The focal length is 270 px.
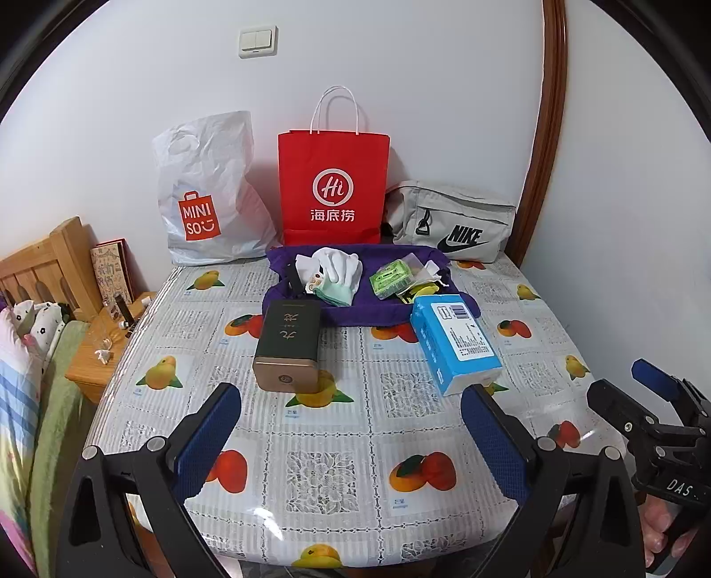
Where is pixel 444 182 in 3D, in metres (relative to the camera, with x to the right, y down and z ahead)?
(0.259, -0.350, 0.668)

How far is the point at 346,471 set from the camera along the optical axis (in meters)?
0.273

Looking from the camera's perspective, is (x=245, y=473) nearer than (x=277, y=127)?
Yes

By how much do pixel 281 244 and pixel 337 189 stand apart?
0.190 meters

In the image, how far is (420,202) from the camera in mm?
582

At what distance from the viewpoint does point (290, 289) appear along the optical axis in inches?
18.65

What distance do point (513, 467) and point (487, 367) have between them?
305 millimetres

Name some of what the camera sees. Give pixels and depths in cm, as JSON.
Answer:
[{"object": "green packet", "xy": [391, 278], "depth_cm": 48.5}, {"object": "white glove", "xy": [340, 267], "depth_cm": 51.2}, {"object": "purple cloth", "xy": [369, 307], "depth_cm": 43.4}, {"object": "dark green box", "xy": [289, 347], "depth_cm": 33.0}]

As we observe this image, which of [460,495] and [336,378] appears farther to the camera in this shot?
[336,378]

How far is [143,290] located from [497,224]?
3.679 ft

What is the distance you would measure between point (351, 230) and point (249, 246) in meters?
0.230

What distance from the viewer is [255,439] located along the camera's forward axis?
0.290m

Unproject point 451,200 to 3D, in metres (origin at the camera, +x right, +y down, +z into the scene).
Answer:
(0.237, -0.255, 0.579)

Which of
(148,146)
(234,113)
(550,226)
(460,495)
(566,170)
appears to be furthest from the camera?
(550,226)

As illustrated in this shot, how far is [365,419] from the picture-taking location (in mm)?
327

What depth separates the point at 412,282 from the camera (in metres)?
0.485

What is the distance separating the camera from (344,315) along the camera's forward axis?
432 millimetres

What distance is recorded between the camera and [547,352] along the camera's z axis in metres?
0.434
